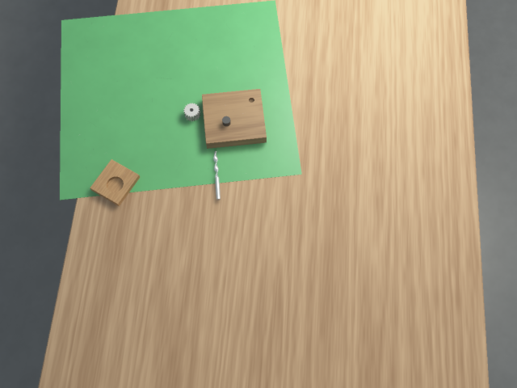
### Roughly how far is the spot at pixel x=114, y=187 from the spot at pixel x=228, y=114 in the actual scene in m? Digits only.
0.235

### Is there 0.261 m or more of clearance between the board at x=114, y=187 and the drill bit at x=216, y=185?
No

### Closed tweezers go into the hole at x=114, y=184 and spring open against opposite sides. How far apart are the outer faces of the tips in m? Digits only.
0.029

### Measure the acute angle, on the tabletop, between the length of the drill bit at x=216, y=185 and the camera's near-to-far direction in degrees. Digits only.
5

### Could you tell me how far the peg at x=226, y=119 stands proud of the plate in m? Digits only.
0.012

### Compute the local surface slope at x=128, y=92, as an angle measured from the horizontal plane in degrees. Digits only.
0

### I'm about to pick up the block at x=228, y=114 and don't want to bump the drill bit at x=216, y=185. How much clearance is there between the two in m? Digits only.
0.010

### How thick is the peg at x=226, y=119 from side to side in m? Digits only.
0.014

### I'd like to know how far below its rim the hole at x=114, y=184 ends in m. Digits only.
0.007

